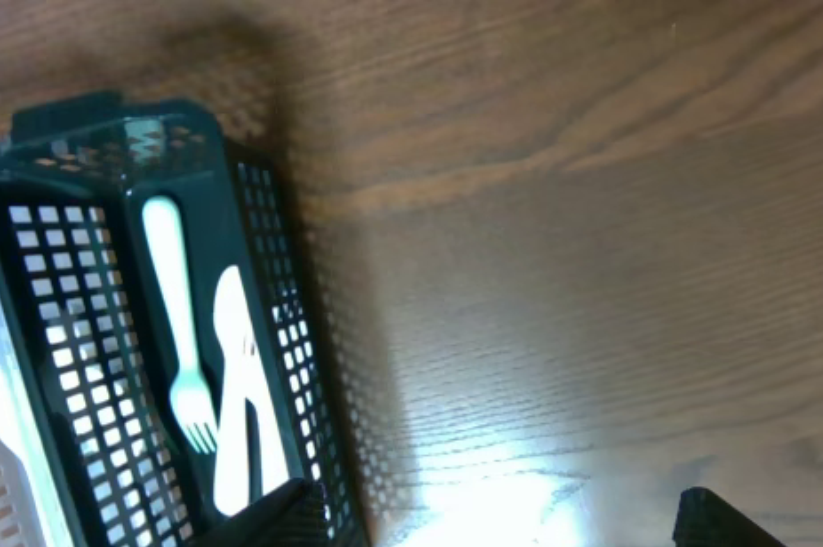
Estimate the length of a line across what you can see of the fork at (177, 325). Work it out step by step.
True size ≈ 15.5 cm
Opposite edges: (155, 198), (200, 452)
Size in the image = √((200 - 155)² + (452 - 198)²) = 258 px
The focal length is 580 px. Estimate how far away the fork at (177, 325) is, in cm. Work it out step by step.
Distance = focal length · true size / size in the image = 580 · 15.5 / 258 = 34.8 cm
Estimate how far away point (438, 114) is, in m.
0.324
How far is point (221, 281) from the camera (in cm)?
33.6
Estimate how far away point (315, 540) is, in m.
0.093
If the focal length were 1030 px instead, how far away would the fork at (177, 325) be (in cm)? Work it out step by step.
Distance = focal length · true size / size in the image = 1030 · 15.5 / 258 = 61.9 cm
